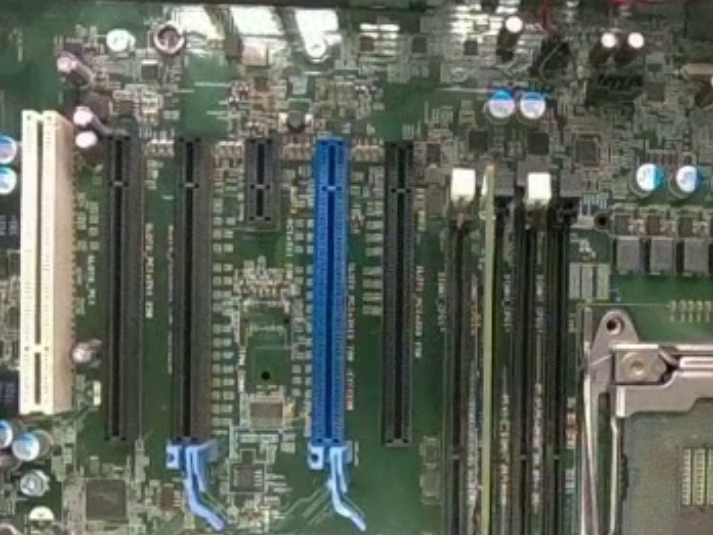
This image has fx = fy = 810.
[INFO] measured depth of pixel <566, 156>: 25.0 centimetres.
[INFO] pixel <668, 308> depth value: 24.4 centimetres.
[INFO] pixel <625, 210> camera depth: 24.8 centimetres.
[INFO] 3D dist pixel <164, 169> to pixel <699, 261>: 16.5 centimetres.
[INFO] sensor-to-pixel <627, 140> distance: 25.0 centimetres.
[INFO] pixel <164, 169> camera range: 25.5 centimetres.
